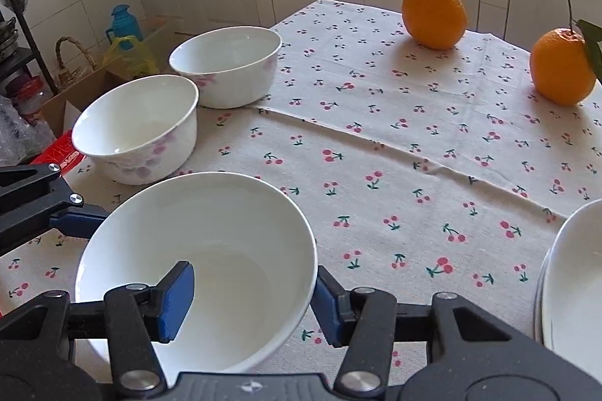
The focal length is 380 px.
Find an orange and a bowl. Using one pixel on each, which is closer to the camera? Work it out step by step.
Orange: pixel (435, 18), depth ≈ 35.5 cm
Bowl: pixel (220, 75), depth ≈ 30.6 cm
Comparison: 30.6 < 35.5
Closer: bowl
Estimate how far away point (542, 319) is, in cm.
13.5
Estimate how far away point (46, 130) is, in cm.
101.5
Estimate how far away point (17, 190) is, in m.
0.171
